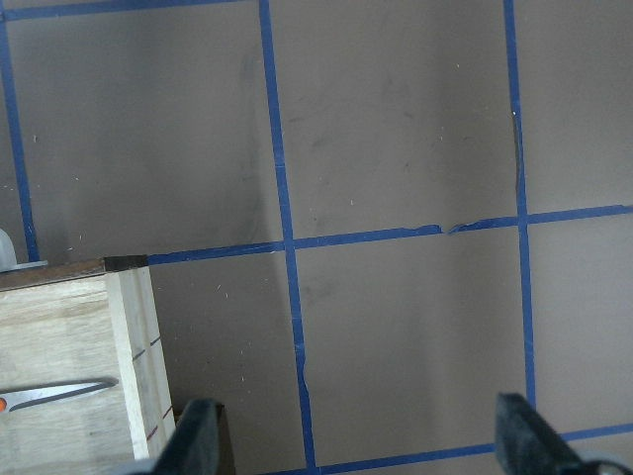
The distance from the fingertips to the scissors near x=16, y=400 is twelve inches.
